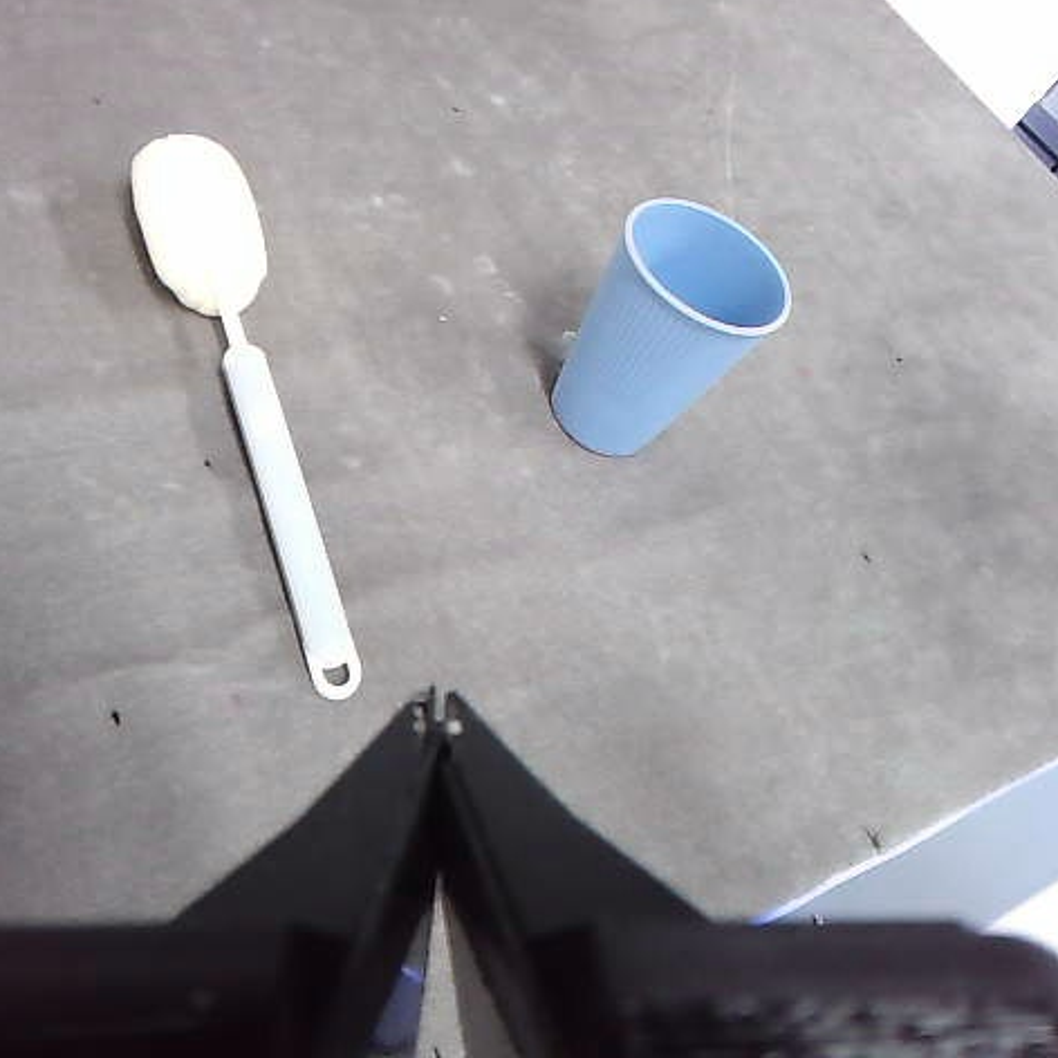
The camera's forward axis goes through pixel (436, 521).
Measured from the camera, what are the coordinates of the cup along x forward, y left, z up? Please use centimeters. (42.2, -9.1, 7.6)
Assuming the axes x forward, y left, z up, what is the location of the handle in centimeters relative to the camera? (39.5, 4.0, -5.2)
